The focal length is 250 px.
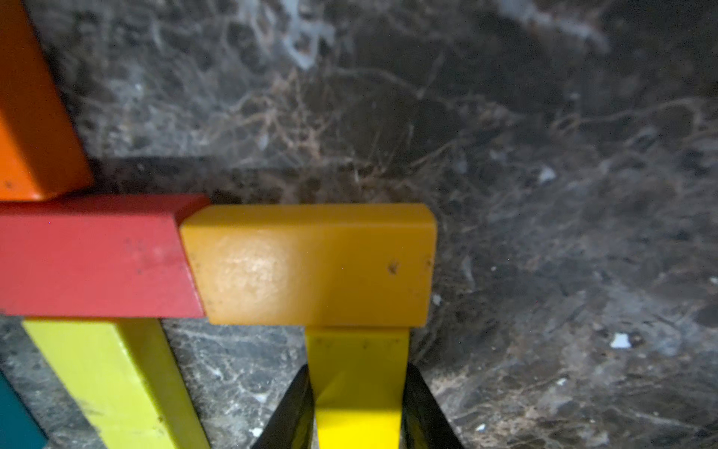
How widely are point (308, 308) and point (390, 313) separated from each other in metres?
0.022

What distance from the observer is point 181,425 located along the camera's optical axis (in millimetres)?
102

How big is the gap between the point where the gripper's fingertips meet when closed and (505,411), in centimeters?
6.4

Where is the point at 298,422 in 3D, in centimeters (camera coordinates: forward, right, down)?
(7.1, -1.6, 5.1)

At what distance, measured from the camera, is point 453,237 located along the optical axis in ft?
0.242

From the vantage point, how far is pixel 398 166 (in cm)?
6.6

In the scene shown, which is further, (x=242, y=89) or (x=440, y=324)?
(x=440, y=324)

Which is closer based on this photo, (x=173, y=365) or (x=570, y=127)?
(x=570, y=127)

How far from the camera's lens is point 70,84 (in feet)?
0.201

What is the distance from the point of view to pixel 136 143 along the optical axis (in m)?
0.067

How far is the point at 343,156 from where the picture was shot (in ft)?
0.217

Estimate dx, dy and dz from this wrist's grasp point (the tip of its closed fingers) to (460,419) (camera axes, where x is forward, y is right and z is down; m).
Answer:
(0.010, 0.044, 0.024)

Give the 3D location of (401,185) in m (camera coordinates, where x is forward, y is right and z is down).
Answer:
(0.068, 0.012, -0.011)

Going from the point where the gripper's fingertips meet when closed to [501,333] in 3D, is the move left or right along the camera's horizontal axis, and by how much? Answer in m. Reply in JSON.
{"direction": "right", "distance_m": 0.050}

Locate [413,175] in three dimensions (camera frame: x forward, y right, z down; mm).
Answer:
(67, 16, -13)

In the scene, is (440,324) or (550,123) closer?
(550,123)

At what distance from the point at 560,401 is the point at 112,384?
166 millimetres

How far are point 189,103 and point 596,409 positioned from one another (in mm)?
172

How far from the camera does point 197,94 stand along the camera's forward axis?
61mm

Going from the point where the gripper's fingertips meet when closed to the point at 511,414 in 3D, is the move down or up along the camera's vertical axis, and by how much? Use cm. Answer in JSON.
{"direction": "down", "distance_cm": 2.0}

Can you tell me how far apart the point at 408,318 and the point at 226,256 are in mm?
50

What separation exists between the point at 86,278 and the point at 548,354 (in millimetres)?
146

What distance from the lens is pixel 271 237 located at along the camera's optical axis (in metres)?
0.061

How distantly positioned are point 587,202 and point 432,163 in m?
0.044

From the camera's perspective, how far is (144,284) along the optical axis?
0.068 m
